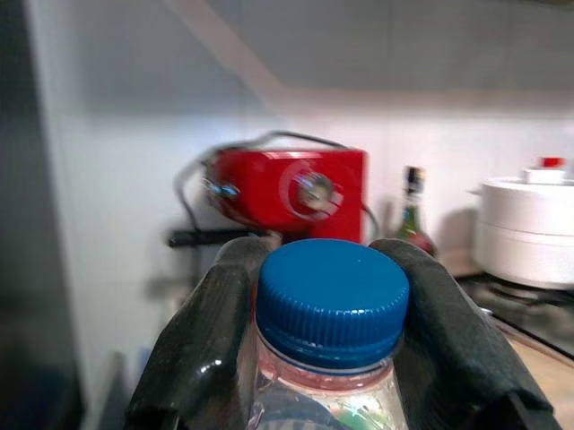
Between pixel (77, 57) and pixel (457, 325), the greater distance from the camera belongs to pixel (77, 57).
Comparing pixel (515, 328) with pixel (132, 320), the nearer to the camera is pixel (515, 328).
By my estimate, pixel (137, 267) is 61cm from the camera.
